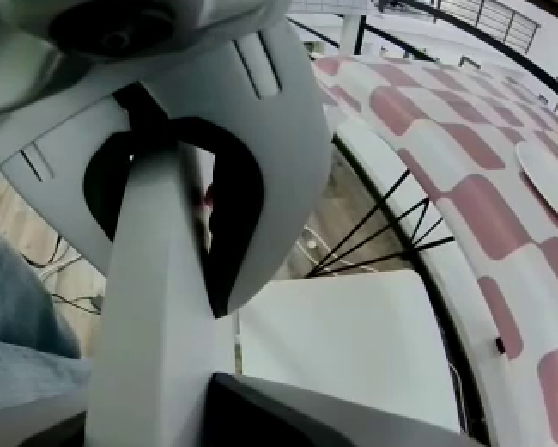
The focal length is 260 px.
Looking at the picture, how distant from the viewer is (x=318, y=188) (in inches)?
3.82

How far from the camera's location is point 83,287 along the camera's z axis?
0.82m

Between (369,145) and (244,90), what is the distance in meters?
1.45

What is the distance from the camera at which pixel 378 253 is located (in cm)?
109.5

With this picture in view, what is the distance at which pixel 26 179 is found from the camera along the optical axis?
6.5 cm

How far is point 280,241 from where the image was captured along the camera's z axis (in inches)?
4.17

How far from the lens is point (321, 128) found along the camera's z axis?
0.276ft

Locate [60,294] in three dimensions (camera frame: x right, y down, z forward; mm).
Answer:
(-866, 289, 778)

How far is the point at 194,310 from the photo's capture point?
7.1cm

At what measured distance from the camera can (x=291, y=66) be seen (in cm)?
7.2

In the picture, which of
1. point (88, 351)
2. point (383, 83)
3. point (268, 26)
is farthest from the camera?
point (88, 351)

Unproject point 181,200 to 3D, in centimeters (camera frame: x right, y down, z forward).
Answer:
(-2.8, -0.7, 7.3)

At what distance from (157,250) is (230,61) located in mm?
55

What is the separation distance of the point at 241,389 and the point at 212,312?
1.45 inches

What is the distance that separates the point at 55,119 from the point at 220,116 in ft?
0.17

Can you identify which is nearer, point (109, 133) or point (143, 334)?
point (143, 334)

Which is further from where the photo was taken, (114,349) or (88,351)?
(88,351)

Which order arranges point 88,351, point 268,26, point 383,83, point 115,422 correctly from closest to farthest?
point 115,422 → point 268,26 → point 383,83 → point 88,351

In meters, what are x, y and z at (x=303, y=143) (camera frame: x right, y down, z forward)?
(0.008, -0.025, 0.085)

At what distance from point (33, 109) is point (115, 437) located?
9.1cm

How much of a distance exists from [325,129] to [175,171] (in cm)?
4.9

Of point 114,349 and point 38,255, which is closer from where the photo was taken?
point 114,349

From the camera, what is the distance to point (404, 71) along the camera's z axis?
425 mm
